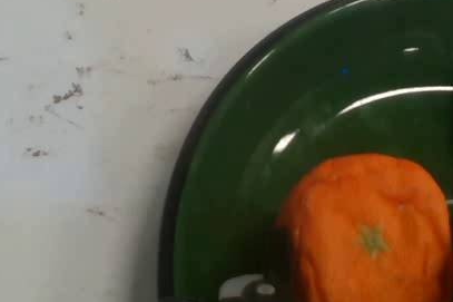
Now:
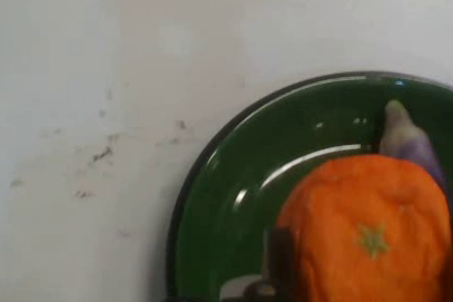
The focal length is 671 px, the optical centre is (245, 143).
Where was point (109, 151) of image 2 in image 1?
[78, 89]
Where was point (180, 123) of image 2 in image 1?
[184, 52]
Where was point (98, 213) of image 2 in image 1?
[60, 180]
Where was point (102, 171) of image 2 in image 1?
[68, 118]
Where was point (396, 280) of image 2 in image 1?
moved
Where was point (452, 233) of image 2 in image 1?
on the gripper
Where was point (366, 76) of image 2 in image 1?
out of view
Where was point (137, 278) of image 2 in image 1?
[119, 279]
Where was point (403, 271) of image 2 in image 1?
moved
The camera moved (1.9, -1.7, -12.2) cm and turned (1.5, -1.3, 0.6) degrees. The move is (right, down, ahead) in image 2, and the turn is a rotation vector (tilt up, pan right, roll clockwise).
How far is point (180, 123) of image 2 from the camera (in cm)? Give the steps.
In image 1: (184, 52)
Lens distortion: small
Without the rotation = (184, 52) rotated by (-1.5, 1.3, -0.6) degrees = (199, 71)
Parallax in y = 71 - 123 = -52 px
Pixels from centre = 71 - 143 = -72 px
Depth = (focal length * move down - pixels from centre * move ahead) / parallax = (671 * (-1.7) - (-72) * (-12.2)) / (-52) = (-1140.7 - 878.4) / (-52) = -2019.1 / (-52) = 38.8 cm
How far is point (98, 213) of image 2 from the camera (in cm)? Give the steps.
In image 1: (60, 180)
Lens distortion: small
Without the rotation = (60, 180) rotated by (-1.5, 1.3, -0.6) degrees = (76, 199)
Parallax in x = 76 - 98 = -22 px
Pixels from centre = 76 - 245 = -169 px
Depth = (focal length * move right - pixels from centre * move ahead) / parallax = (671 * 1.9 - (-169) * (-12.2)) / (-22) = (1274.9 - 2061.8) / (-22) = -786.9 / (-22) = 35.8 cm
